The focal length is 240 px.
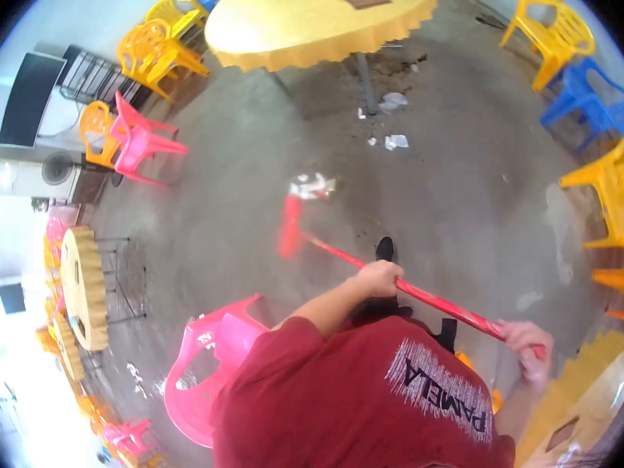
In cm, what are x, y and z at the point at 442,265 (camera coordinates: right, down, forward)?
(72.7, 16.8, 118.0)

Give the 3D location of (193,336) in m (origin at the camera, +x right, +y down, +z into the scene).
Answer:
(-0.536, 0.455, 0.911)

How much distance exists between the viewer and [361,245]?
1331mm

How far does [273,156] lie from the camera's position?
1.44 meters

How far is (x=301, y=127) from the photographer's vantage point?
1361mm

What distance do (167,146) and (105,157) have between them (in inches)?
32.44

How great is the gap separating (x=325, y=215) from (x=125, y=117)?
4.558ft

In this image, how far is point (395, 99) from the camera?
3.811ft

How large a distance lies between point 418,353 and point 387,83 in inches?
55.67

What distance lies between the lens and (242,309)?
110.5 cm

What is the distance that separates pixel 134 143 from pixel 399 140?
1691 mm

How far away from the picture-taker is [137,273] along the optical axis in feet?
5.95

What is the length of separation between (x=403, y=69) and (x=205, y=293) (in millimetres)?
2042

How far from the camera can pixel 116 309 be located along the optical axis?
6.277ft

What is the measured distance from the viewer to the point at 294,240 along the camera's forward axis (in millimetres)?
1403

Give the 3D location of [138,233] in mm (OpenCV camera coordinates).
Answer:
(-1618, -27, 1814)

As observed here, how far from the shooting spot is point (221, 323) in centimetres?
103.0

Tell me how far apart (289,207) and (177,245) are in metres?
1.02
